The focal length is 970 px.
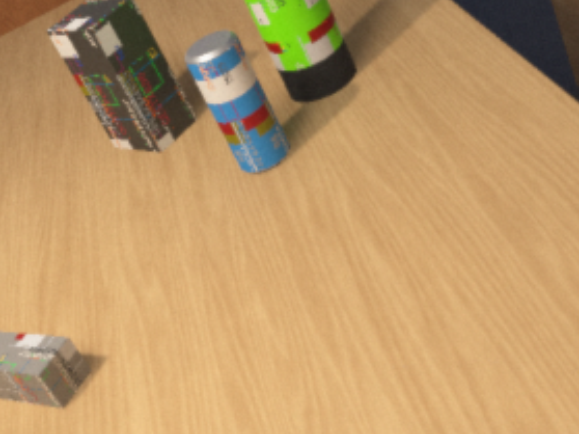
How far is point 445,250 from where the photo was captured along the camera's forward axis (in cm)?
73.4

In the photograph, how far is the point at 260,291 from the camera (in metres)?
0.78

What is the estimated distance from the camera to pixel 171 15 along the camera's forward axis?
1413mm

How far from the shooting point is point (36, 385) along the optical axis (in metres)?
0.76

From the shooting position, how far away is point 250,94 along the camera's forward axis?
35.09 inches

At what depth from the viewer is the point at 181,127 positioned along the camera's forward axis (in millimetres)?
1075

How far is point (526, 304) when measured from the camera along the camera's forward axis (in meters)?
0.66
